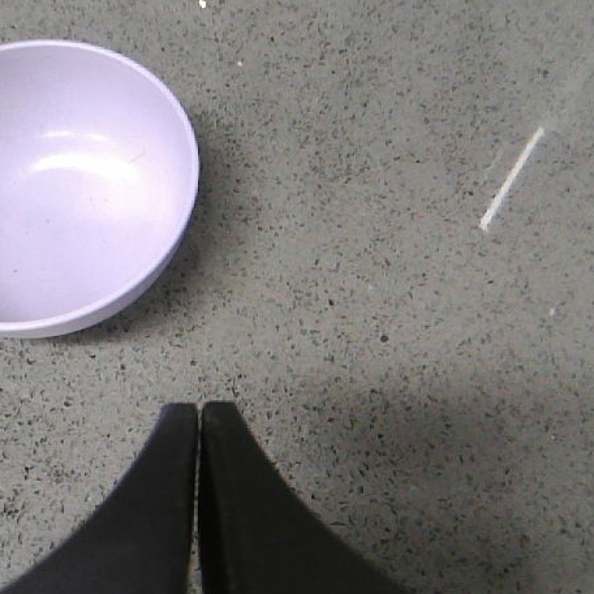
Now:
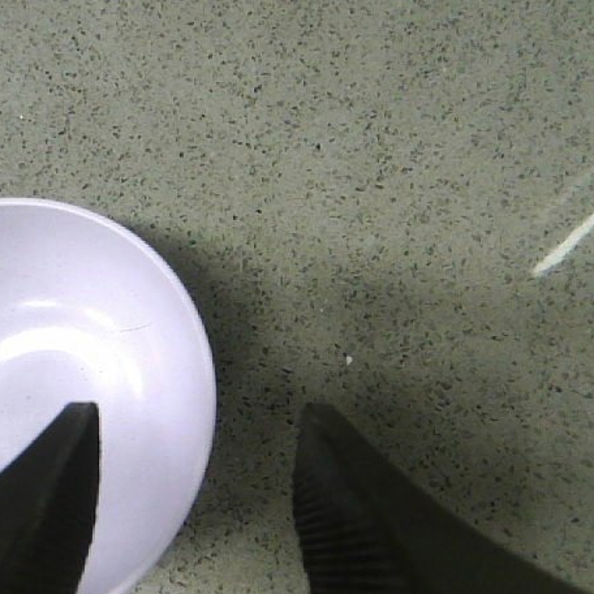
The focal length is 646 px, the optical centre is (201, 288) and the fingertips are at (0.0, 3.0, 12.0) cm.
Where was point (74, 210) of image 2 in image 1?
[104, 48]
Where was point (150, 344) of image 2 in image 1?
[153, 172]
